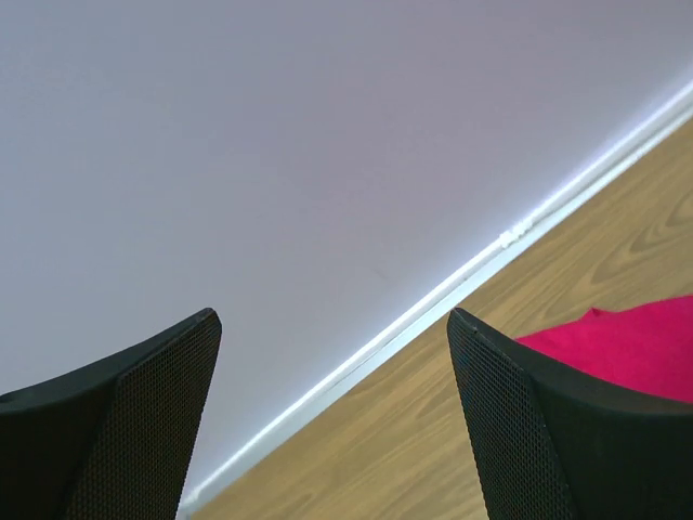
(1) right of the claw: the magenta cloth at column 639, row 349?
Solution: yes
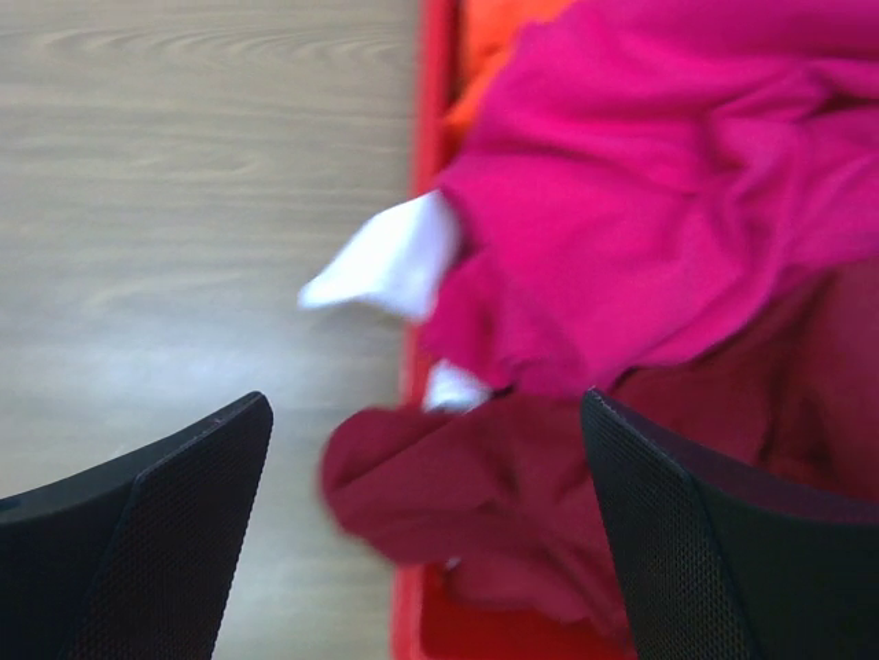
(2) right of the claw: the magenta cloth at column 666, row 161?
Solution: yes
